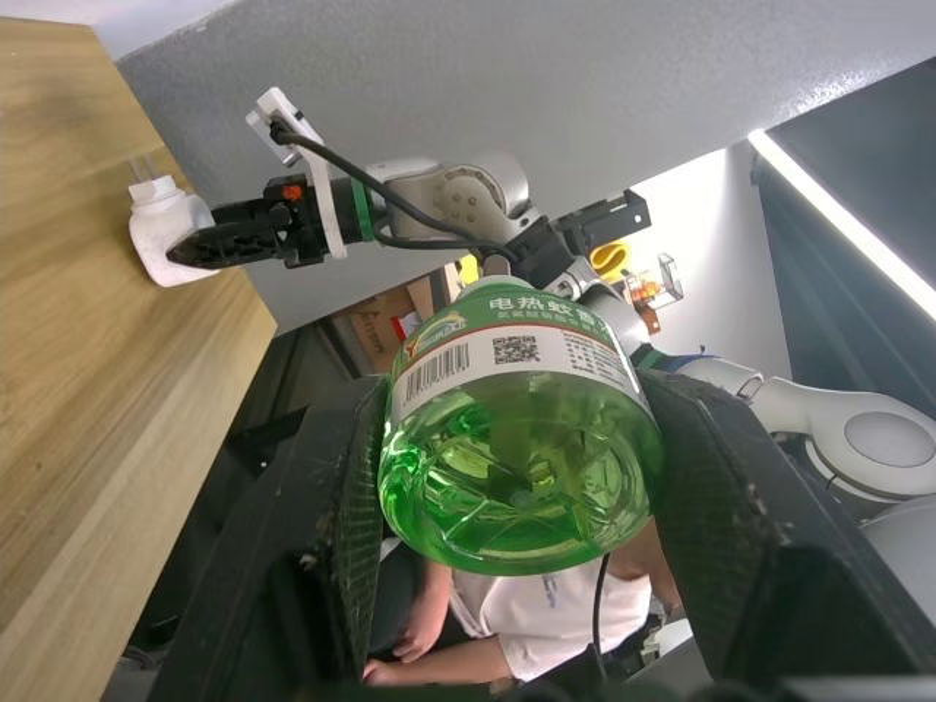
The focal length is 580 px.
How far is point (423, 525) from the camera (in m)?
0.09
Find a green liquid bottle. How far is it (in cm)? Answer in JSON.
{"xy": [521, 442], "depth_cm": 8.2}
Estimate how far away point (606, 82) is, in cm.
72.9
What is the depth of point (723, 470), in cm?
6.6
